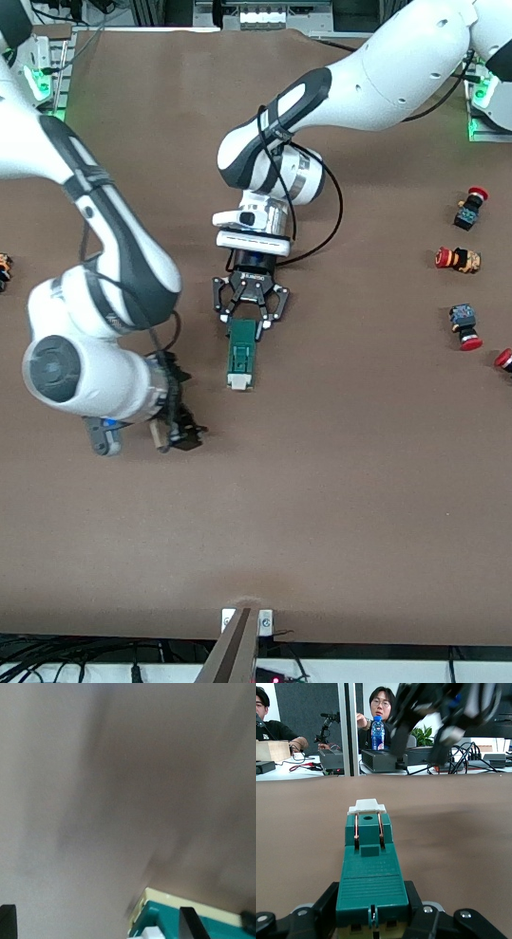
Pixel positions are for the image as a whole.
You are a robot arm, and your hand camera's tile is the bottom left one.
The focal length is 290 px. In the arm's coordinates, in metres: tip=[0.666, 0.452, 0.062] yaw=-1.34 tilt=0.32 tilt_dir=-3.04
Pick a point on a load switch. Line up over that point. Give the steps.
Load switch: pixel (162, 921)
Where the gripper would land: (108, 851)
Offset right in the picture ≈ 0.042 m
Offset up in the picture ≈ -0.044 m
Picture right, in the arm's axes = (cos(yaw), sin(yaw)) = (cos(-1.34), sin(-1.34)) = (0.229, -0.973)
Picture up, in the arm's axes = (-sin(yaw), cos(yaw)) = (0.973, 0.229)
Move = offset right · picture right + offset up · picture up = 0.042 · (0.229, -0.973) + (-0.044) · (0.973, 0.229) = (-0.033, -0.051) m
Goal = tip + move = (0.666, 0.452) + (-0.033, -0.051) = (0.633, 0.401) m
Distance to move = √((-0.033)² + (-0.051)²) = 0.061 m
Lined up already (within 0.02 m)? 0.061 ≥ 0.02, so no
